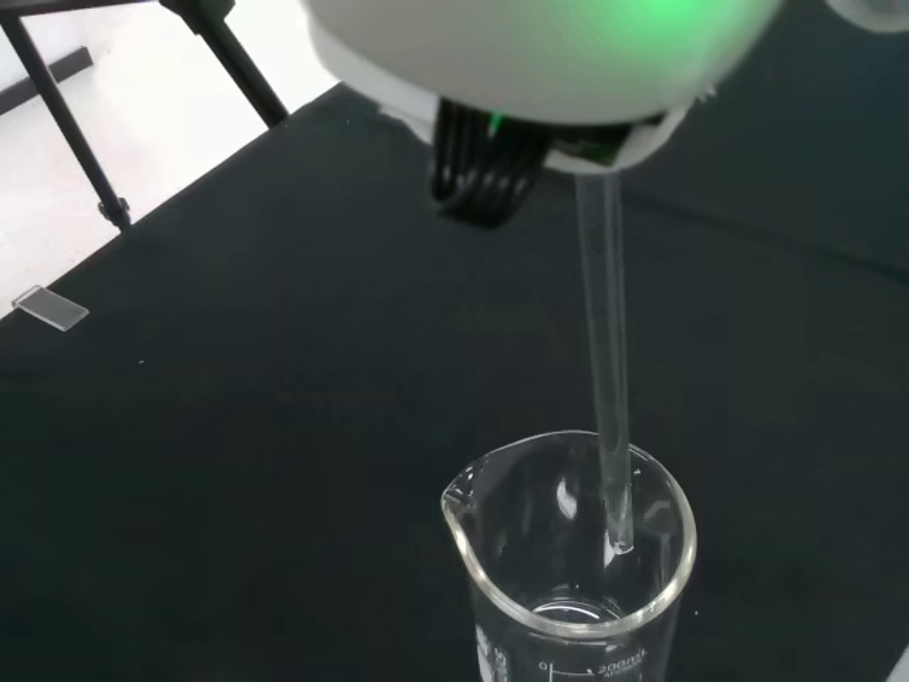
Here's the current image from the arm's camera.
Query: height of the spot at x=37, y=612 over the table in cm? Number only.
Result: 0.0
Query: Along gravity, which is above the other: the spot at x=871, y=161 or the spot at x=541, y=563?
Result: spot at x=541, y=563
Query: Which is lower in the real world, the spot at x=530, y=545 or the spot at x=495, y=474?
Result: spot at x=530, y=545
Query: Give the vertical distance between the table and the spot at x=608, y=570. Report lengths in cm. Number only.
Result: 4.5
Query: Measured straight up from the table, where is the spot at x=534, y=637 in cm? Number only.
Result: 8.5
